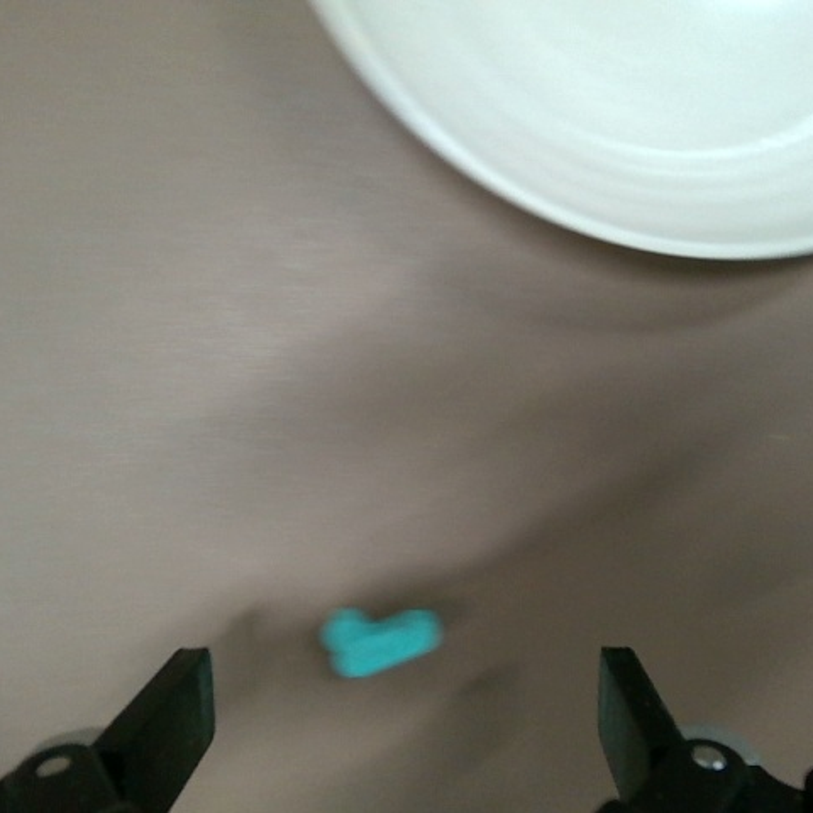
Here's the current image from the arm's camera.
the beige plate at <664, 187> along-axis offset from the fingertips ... 12 mm
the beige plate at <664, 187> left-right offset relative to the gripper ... 65 mm right
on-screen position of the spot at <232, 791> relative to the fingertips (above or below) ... below
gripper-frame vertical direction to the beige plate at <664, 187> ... up
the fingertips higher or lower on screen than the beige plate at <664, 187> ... lower
